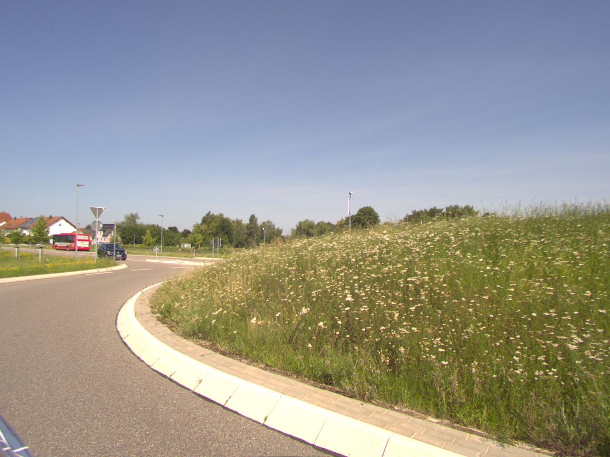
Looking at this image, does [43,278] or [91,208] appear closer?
[43,278]

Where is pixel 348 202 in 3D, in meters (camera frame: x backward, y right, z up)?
(-36.40, 4.15, 2.38)

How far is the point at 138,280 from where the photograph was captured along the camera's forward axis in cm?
1532

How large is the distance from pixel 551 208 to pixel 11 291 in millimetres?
14854

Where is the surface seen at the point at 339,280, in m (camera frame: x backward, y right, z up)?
(-6.21, 0.56, -0.83)

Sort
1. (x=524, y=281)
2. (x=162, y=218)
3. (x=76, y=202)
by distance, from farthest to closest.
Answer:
(x=162, y=218) > (x=76, y=202) > (x=524, y=281)

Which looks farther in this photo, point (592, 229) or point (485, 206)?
point (485, 206)

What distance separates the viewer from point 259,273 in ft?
24.7

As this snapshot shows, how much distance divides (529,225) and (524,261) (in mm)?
1891

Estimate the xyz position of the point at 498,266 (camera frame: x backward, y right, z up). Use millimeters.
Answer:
(-4887, 2433, -466)

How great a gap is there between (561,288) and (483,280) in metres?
1.07

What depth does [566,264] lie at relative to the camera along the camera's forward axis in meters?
5.17

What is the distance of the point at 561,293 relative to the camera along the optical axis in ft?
14.7

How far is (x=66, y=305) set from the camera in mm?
8841

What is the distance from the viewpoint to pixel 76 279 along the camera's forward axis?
53.2ft

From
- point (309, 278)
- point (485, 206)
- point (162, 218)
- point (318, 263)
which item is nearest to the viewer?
point (309, 278)

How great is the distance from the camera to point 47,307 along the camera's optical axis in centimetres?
860

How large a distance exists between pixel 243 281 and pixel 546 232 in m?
5.59

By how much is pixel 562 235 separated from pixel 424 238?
7.12 ft

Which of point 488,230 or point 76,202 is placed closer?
point 488,230

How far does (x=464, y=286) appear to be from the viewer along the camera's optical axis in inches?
197

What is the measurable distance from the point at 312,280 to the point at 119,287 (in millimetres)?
8902

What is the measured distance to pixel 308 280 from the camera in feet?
22.5
